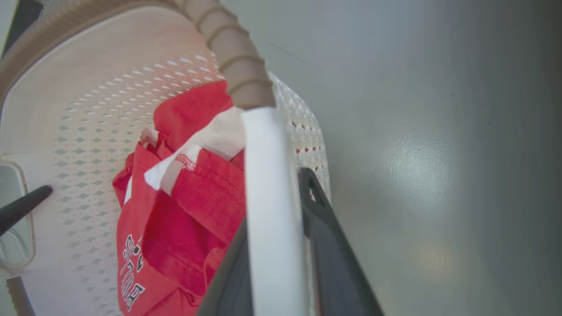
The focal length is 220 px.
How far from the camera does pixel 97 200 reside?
22.9 centimetres

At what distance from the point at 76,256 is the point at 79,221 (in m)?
0.034

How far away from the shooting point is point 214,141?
13.7 cm

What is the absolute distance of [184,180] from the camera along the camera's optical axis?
0.130 m

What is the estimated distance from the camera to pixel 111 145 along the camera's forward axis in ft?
0.746

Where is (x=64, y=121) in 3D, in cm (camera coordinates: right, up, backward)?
(-19.7, 3.3, -18.7)

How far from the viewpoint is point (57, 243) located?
7.88 inches

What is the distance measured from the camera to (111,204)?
0.237m

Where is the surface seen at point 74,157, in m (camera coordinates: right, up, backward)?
(-0.207, 0.001, -0.208)

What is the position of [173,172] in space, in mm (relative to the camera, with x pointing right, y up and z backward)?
(-66, -9, -130)

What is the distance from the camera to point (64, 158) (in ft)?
0.663

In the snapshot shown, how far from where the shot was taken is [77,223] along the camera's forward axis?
0.216 m

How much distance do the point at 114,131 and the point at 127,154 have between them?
0.103 ft

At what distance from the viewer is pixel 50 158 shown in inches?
7.63
